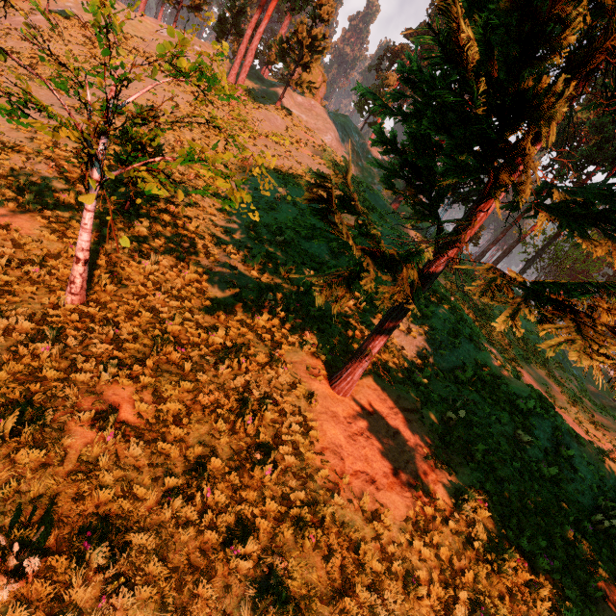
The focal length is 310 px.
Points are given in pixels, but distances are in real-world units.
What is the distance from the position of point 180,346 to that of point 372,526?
5.67 m

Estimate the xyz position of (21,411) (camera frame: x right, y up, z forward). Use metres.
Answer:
(-4.70, -1.70, 5.05)

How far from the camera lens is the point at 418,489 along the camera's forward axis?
698 centimetres

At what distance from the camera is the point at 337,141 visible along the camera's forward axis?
3919 cm

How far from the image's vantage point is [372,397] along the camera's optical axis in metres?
8.98

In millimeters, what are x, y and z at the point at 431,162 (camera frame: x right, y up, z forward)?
(2871, 3384, 7148)

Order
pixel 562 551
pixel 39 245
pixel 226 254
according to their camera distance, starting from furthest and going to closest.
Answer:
pixel 226 254 > pixel 39 245 > pixel 562 551

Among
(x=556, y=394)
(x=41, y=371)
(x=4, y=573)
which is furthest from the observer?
(x=556, y=394)

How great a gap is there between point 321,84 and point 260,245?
39.0 m

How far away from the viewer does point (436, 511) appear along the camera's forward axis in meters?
6.71

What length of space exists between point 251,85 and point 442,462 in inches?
1569

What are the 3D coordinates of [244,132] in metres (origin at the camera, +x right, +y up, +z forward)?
(-4.33, 12.07, 21.16)

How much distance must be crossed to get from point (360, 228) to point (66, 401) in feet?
19.7

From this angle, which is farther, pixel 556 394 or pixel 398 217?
pixel 398 217

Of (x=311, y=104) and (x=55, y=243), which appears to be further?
(x=311, y=104)

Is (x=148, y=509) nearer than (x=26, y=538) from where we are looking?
No

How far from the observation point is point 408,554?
582 centimetres

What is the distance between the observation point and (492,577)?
619 cm

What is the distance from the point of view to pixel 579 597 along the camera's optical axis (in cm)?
651

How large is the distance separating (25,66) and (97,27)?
68.3 inches

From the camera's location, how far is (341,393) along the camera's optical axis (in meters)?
8.32

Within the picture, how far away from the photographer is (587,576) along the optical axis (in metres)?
7.12

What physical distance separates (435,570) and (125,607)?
17.2 feet
